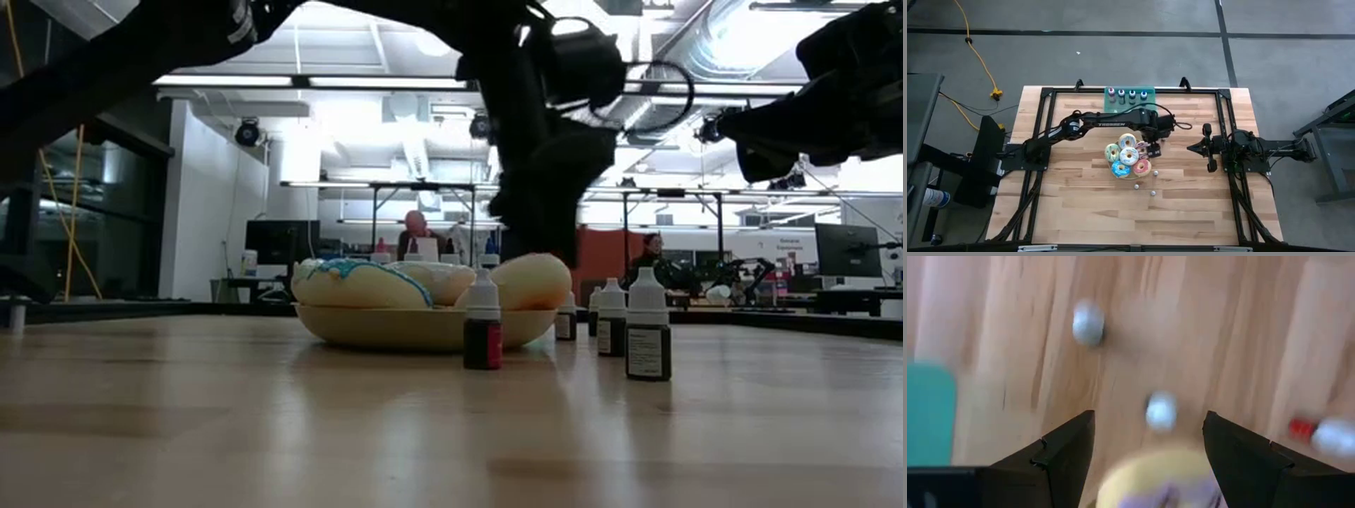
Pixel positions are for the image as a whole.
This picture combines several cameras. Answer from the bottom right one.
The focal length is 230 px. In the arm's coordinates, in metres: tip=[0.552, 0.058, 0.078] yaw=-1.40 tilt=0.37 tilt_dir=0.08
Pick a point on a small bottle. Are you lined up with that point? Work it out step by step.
Small bottle: at (1160, 410)
Where the gripper would land: (1148, 417)
Error right in the image ≈ 0.006 m
Error up in the image ≈ 0.005 m
Image right, in the arm's axes = (cos(yaw), sin(yaw)) = (cos(-1.40), sin(-1.40)) = (0.170, -0.985)
Image up, in the arm's axes = (-sin(yaw), cos(yaw)) = (0.985, 0.170)
Move = error right · image right + error up · image up = 0.006 · (0.170, -0.985) + 0.005 · (0.985, 0.170) = (0.006, -0.005) m
Goal = tip + move = (0.552, 0.058) + (0.006, -0.005) = (0.558, 0.053) m
Distance to move = √(0.006² + (-0.005)²) = 0.008 m
Lined up (within 0.02 m)? 0.008 < 0.02, so yes
